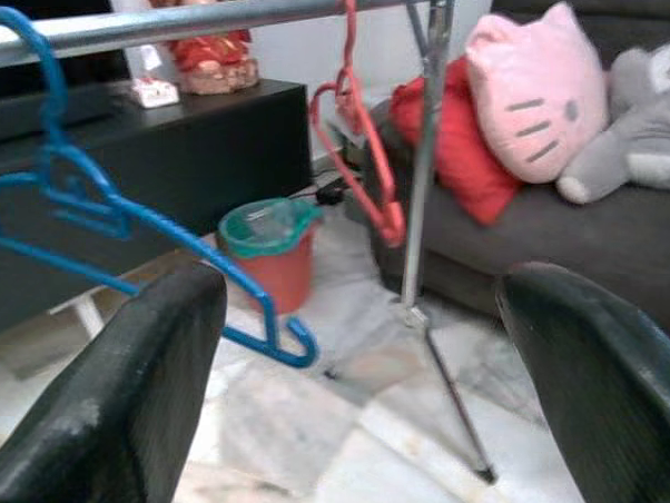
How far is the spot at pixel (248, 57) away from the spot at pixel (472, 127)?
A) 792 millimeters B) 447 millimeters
A
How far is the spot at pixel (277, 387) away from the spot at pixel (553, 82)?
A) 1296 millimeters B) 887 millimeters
B
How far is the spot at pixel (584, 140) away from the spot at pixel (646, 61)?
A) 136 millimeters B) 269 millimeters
B
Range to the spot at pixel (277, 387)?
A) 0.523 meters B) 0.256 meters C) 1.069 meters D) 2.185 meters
C
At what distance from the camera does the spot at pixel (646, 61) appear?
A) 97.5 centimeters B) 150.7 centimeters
A
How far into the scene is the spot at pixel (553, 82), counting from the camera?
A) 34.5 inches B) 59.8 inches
A
